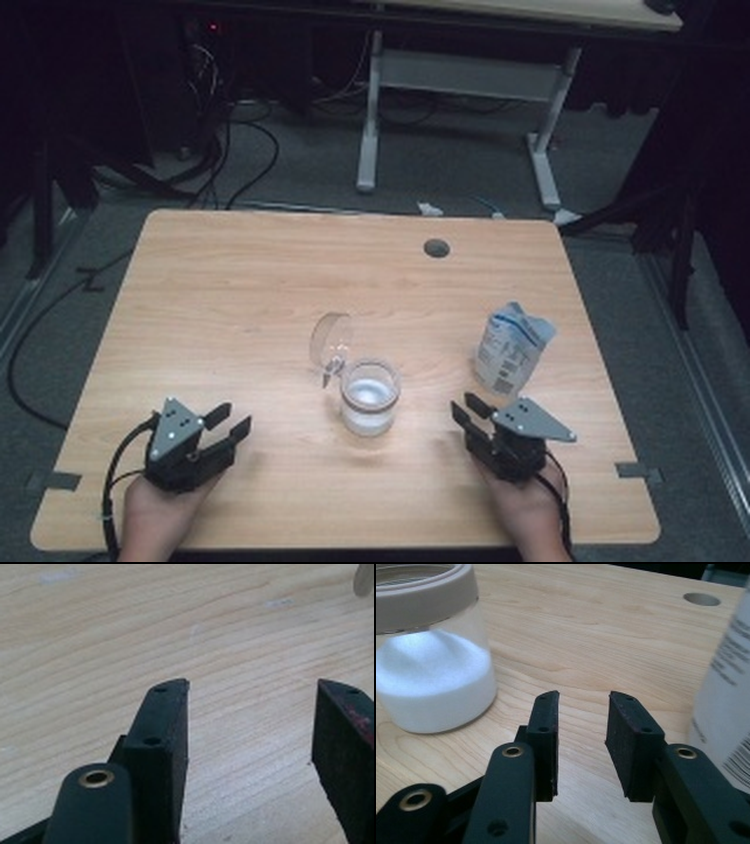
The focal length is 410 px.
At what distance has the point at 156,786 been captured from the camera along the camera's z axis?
75 millimetres

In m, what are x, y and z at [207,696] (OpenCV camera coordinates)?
(0.009, -0.003, 0.175)

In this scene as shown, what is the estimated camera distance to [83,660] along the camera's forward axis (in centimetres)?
18.8

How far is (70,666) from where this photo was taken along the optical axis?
18.5 cm

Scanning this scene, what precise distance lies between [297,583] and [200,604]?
0.065 metres

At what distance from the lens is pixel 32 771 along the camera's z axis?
0.487 ft

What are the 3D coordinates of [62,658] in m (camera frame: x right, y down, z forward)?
(-0.056, -0.021, 0.189)

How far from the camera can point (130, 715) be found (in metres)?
0.167

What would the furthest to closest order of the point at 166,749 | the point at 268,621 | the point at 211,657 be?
the point at 268,621 > the point at 211,657 > the point at 166,749

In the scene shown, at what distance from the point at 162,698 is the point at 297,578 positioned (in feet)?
0.612

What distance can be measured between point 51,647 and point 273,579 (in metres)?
0.135

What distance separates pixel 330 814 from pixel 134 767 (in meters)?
0.091

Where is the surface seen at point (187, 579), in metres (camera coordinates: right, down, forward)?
(0.000, -0.073, 0.239)

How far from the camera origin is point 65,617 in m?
0.210

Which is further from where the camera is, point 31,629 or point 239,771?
point 31,629

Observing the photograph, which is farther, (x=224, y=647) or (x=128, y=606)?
(x=128, y=606)

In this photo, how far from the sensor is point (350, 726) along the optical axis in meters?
0.079

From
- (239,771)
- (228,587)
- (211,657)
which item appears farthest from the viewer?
(228,587)

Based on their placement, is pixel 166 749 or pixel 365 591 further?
pixel 365 591

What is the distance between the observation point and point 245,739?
6.30 inches

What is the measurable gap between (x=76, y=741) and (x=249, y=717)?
6.9 centimetres

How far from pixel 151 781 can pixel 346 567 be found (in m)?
0.238

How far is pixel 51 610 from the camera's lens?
0.700 ft
